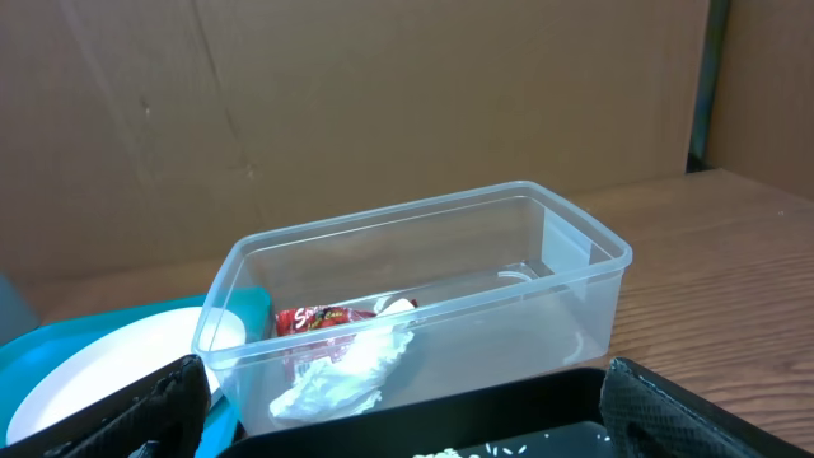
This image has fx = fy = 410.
if the hand moves 500 mm straight ahead, does it still fall short of the round white plate @ (150,342)
No.
what's the side-to-side gap from the fingers to the round white plate @ (150,342)
In mm, please.
Left by 262 mm.
